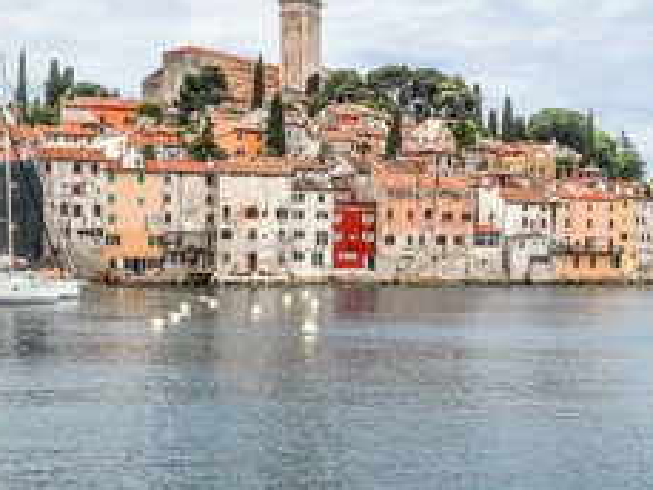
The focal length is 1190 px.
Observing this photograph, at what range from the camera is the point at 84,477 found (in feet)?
89.3

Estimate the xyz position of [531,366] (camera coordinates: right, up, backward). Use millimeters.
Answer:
(9124, -5403, -52250)

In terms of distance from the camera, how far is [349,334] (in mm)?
67624

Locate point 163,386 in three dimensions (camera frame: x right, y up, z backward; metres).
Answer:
(-5.91, -5.21, -43.88)

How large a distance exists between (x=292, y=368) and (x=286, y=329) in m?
21.7

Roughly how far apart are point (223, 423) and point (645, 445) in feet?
40.1

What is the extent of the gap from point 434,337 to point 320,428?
33.3 meters

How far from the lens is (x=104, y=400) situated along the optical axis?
40.1 m

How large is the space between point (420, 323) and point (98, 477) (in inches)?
2037

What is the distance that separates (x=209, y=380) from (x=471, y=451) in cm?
1739

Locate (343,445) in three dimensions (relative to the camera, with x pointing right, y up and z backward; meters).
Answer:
(0.46, -5.31, -31.17)

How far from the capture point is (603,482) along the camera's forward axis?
26356 mm

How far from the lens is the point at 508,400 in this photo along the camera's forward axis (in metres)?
40.5

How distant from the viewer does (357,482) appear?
26443mm

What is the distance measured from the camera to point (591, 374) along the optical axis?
49127 millimetres

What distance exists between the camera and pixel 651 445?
1235 inches

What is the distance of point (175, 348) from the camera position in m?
58.2
